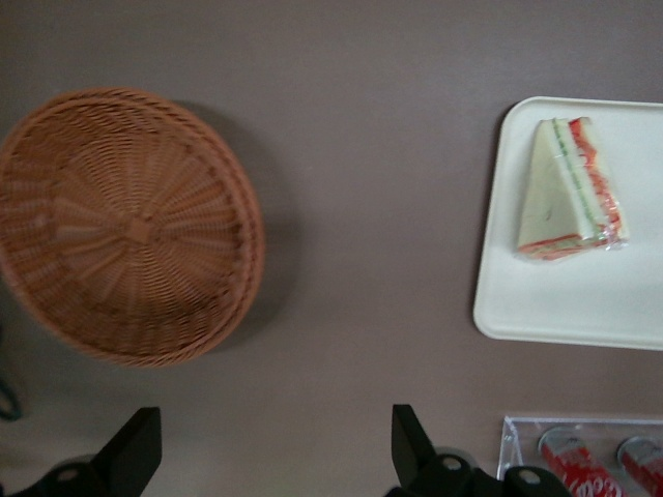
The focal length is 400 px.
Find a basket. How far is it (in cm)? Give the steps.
Position in the image: (132, 235)
Edge pixels: (132, 89), (132, 364)
Size in the image = 364 - 89 = 275 px
Physical size ≈ 28.6 cm
Depth = focal length × physical size / size in the image = 400 × 28.6 / 275 = 41.6 cm
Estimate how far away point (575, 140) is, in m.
0.388
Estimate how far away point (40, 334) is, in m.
0.501
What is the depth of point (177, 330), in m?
0.455
